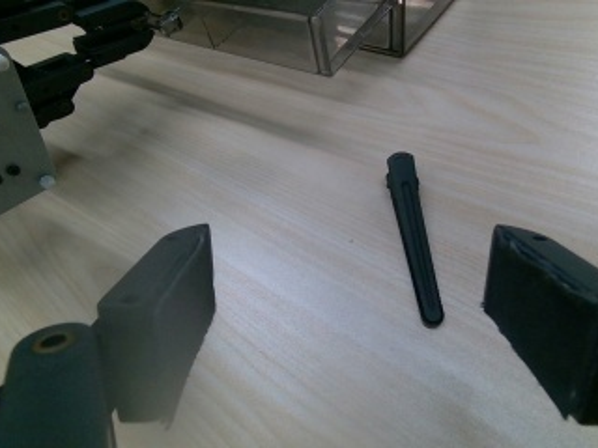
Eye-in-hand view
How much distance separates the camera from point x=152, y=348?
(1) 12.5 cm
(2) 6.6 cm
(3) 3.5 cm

(2)

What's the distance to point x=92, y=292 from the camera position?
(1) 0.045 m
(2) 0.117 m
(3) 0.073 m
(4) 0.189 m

(4)

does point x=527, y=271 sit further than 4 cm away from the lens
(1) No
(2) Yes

(2)

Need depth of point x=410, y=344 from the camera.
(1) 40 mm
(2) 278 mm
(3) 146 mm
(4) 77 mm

(3)

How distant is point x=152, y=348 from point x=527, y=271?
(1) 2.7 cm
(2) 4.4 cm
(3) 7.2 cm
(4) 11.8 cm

(3)

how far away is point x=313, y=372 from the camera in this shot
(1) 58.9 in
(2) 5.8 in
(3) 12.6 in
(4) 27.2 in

(2)

